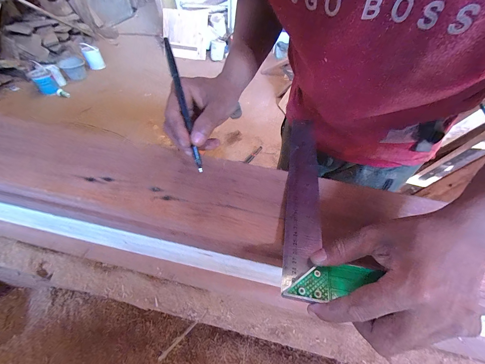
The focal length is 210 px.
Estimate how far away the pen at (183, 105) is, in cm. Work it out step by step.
Opposite edges: (164, 38), (201, 173)
True size parallel to the image plane ≈ 16.6 cm
Apparent size = √((201 - 164)² + (173 - 38)²) = 140 px
Depth = focal length · true size / apparent size = 210 · 16.6 / 140 = 24.9 cm
